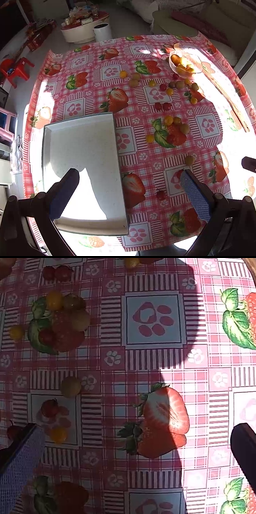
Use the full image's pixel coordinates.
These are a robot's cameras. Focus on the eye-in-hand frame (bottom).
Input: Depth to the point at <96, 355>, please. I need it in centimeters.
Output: 26.3 cm
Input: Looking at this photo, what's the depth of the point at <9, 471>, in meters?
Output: 0.076 m
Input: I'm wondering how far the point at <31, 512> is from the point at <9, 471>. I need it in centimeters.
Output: 26.7 cm
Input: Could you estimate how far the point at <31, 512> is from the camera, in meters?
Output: 0.269 m
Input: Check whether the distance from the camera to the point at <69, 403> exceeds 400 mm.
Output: No
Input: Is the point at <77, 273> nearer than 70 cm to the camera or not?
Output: Yes
